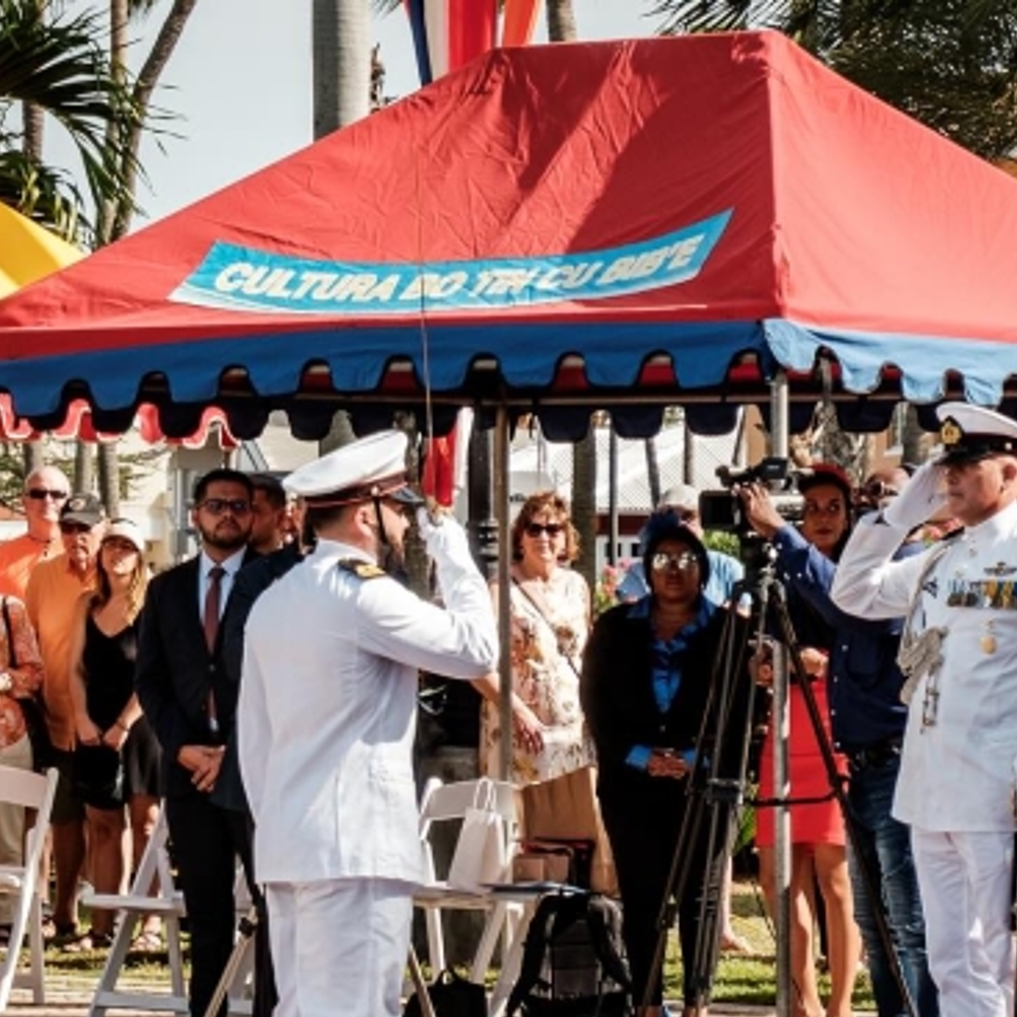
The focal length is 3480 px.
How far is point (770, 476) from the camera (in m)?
11.793
